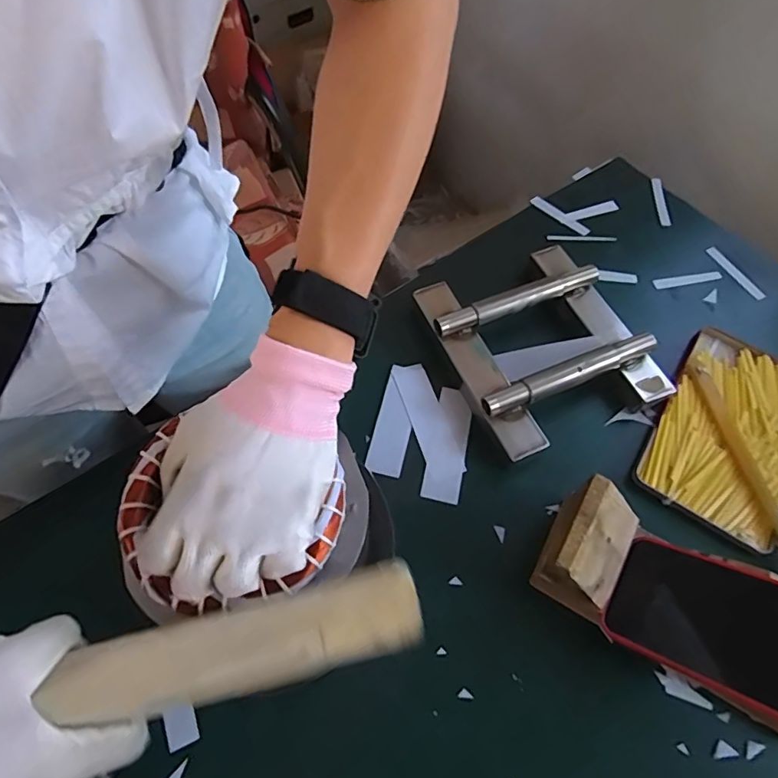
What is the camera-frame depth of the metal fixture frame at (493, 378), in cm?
50.0
